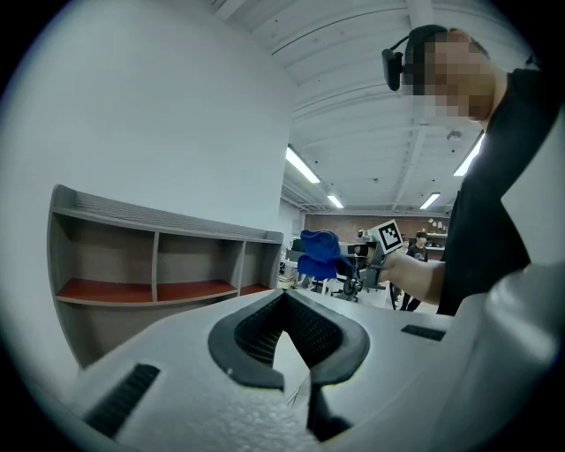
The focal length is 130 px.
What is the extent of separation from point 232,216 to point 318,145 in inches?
87.68

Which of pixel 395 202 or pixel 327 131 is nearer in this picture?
pixel 327 131

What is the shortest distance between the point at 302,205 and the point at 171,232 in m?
4.327

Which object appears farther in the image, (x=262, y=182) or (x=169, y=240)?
(x=262, y=182)

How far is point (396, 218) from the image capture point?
4055mm

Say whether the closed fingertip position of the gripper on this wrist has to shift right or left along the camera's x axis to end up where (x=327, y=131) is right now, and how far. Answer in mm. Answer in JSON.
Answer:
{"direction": "right", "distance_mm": 689}

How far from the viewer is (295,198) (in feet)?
14.135

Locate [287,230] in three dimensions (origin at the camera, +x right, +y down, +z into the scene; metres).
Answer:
(0.150, 0.221, 4.410)

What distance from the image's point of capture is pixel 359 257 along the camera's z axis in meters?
0.279

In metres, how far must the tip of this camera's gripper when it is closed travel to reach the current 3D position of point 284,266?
3.209

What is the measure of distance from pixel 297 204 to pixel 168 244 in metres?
4.124

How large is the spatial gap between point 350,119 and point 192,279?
233.8cm

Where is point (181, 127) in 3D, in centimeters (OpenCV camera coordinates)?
(-40.6, -38.8, 38.6)

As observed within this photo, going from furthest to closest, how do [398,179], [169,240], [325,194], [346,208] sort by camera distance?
[346,208]
[325,194]
[398,179]
[169,240]

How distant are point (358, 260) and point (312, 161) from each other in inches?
112.05

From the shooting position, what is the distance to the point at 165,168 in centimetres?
37.0

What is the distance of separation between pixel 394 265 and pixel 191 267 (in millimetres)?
672

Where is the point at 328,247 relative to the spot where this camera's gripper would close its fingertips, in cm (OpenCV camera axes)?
(9.5, -0.1, 17.8)

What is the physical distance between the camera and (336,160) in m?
2.469

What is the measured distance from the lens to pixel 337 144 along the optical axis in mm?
2027

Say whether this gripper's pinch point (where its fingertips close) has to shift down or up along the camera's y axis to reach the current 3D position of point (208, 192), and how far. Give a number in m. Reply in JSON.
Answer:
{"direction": "up", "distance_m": 0.191}

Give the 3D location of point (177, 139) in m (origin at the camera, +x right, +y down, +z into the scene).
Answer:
(-0.409, -0.329, 0.387)

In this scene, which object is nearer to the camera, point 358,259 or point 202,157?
point 358,259

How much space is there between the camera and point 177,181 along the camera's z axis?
1.355 ft

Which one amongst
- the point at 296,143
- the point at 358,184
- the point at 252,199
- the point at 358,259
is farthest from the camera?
the point at 358,184

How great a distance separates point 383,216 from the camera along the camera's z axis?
424.8 cm

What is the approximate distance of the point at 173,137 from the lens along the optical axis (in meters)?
0.371
